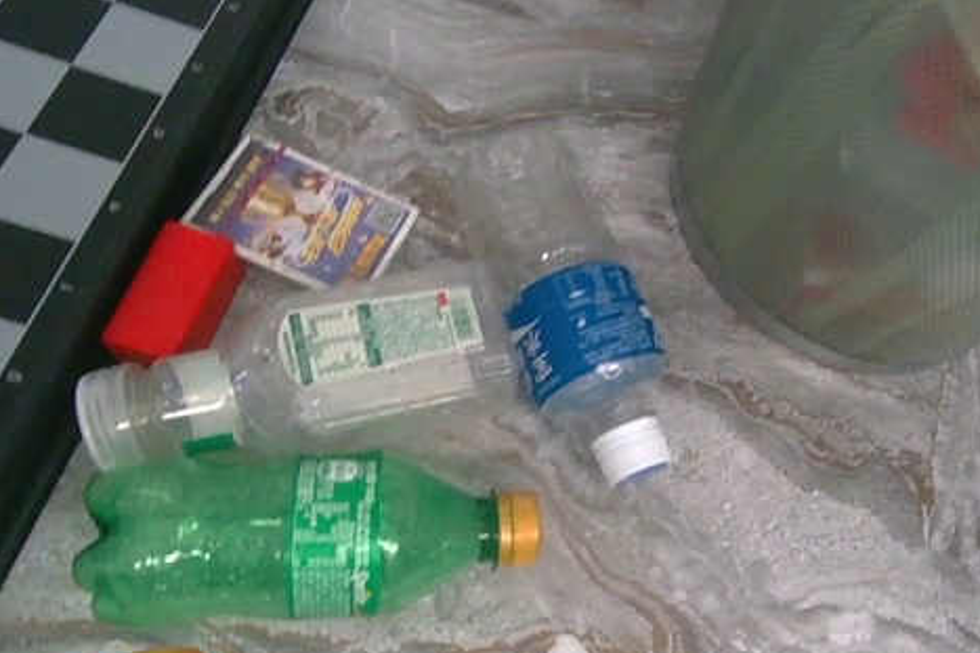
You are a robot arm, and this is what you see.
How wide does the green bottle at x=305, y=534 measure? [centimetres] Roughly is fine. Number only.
6

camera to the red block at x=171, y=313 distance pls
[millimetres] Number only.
334

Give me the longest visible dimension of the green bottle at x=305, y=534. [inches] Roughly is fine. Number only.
6

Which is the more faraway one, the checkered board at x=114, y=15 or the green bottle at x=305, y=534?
checkered board

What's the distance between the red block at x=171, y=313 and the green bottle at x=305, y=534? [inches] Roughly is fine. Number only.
5

